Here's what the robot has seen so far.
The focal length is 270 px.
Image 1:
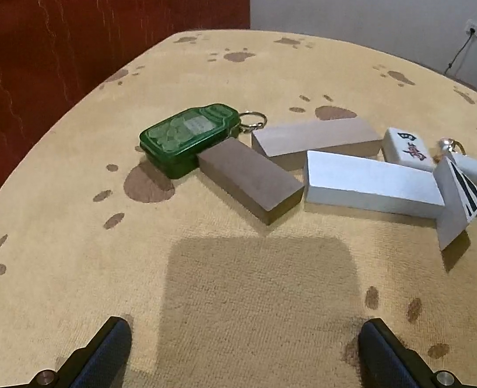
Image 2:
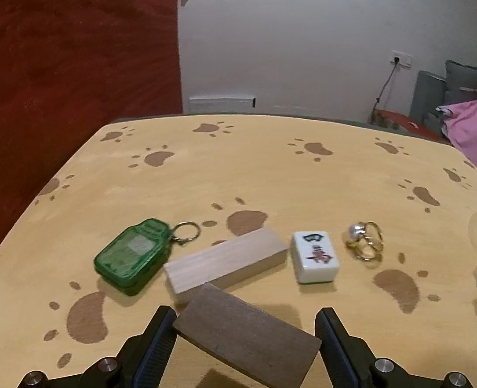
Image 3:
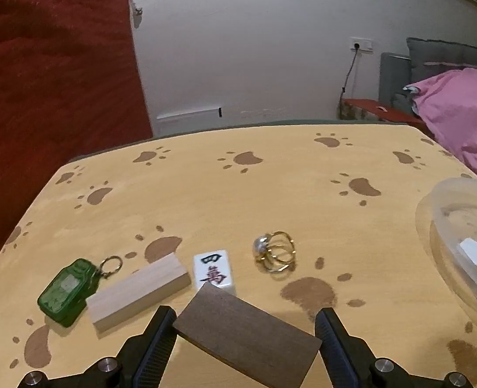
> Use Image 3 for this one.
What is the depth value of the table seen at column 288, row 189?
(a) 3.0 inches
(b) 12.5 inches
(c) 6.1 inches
b
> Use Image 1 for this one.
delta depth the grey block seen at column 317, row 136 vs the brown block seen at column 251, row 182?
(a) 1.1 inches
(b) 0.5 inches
a
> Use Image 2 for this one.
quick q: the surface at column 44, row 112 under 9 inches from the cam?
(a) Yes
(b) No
b
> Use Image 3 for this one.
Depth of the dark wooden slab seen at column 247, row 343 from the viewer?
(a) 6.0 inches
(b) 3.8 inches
b
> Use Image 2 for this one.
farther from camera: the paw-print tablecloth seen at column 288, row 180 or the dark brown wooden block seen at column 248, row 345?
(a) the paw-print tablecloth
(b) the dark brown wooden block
a
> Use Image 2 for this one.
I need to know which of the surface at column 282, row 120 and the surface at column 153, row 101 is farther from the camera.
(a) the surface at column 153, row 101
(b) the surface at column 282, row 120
a
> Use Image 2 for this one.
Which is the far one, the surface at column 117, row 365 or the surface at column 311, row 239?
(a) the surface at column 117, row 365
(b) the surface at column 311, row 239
b
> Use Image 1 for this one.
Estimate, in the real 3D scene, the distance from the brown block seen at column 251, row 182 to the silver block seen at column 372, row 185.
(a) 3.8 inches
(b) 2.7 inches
b
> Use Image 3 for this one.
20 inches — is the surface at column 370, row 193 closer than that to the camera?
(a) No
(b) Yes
b
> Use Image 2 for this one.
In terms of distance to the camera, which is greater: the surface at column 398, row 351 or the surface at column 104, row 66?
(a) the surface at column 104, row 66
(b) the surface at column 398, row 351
a
